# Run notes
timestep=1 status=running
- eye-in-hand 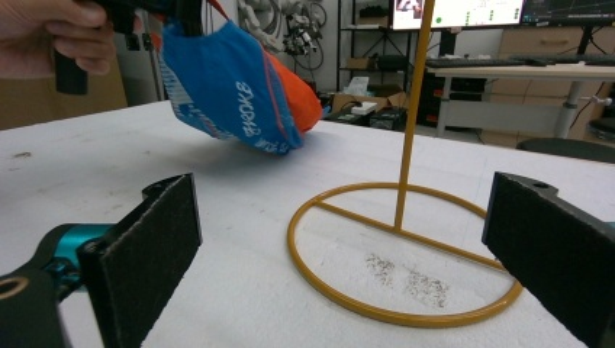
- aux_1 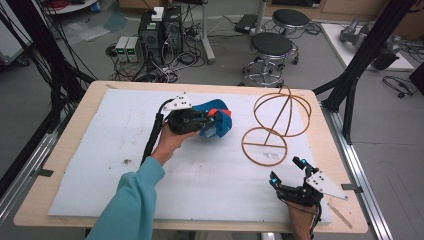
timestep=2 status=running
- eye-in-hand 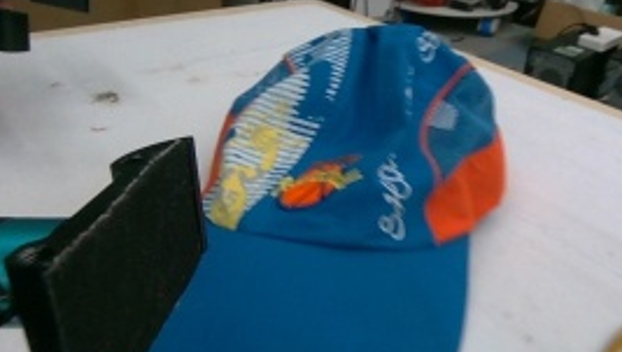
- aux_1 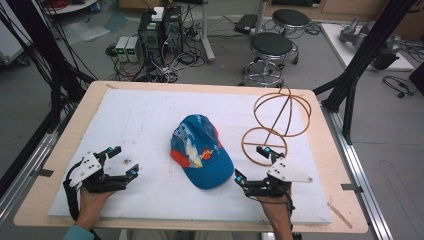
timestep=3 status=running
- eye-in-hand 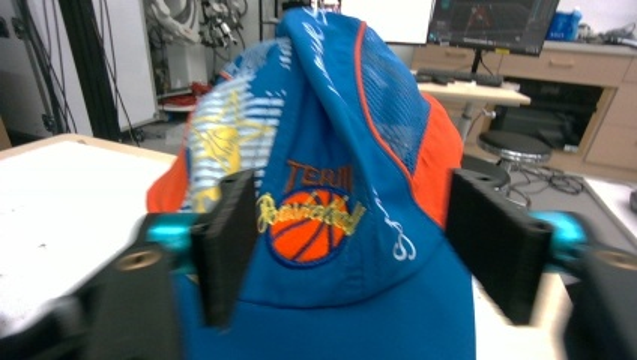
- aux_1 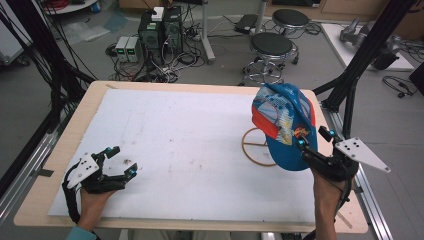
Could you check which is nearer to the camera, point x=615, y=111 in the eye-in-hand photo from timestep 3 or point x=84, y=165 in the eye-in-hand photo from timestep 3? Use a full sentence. Between point x=615, y=111 in the eye-in-hand photo from timestep 3 and point x=84, y=165 in the eye-in-hand photo from timestep 3, the one more in the foreground is point x=84, y=165 in the eye-in-hand photo from timestep 3.
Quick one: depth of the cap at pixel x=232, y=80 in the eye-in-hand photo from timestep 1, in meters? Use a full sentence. Seen from the camera, the cap at pixel x=232, y=80 in the eye-in-hand photo from timestep 1 lies at a depth of 0.278 m.
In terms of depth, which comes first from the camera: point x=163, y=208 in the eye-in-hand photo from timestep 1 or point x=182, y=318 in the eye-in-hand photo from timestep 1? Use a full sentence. When point x=163, y=208 in the eye-in-hand photo from timestep 1 and point x=182, y=318 in the eye-in-hand photo from timestep 1 are compared by distance to the camera, the closer is point x=163, y=208 in the eye-in-hand photo from timestep 1.
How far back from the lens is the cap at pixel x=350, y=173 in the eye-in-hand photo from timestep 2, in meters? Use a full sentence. Looking through the camera, the cap at pixel x=350, y=173 in the eye-in-hand photo from timestep 2 is about 0.223 m away.
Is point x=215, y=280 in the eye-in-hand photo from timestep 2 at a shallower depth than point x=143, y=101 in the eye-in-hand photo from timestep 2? Yes
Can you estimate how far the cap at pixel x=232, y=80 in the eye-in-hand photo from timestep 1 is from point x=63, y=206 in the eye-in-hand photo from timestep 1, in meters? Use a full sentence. The direct distance between point x=63, y=206 in the eye-in-hand photo from timestep 1 and the cap at pixel x=232, y=80 in the eye-in-hand photo from timestep 1 works out to 0.186 m.
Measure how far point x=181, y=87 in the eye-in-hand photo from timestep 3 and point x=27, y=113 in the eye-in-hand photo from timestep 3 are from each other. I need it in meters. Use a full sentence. The Euclidean distance from point x=181, y=87 in the eye-in-hand photo from timestep 3 to point x=27, y=113 in the eye-in-hand photo from timestep 3 measures 1.216 m.
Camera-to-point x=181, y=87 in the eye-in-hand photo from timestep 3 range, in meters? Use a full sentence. The estimated depth of point x=181, y=87 in the eye-in-hand photo from timestep 3 from the camera is 2.921 m.
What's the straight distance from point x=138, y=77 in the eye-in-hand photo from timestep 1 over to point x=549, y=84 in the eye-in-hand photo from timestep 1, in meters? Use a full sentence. Point x=138, y=77 in the eye-in-hand photo from timestep 1 and point x=549, y=84 in the eye-in-hand photo from timestep 1 are 2.728 m apart.
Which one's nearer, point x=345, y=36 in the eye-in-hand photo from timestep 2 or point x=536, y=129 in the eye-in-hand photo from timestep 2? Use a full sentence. From the camera's viewpoint, the closer of point x=345, y=36 in the eye-in-hand photo from timestep 2 and point x=536, y=129 in the eye-in-hand photo from timestep 2 is point x=345, y=36 in the eye-in-hand photo from timestep 2.
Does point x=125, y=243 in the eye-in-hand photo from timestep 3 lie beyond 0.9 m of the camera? No
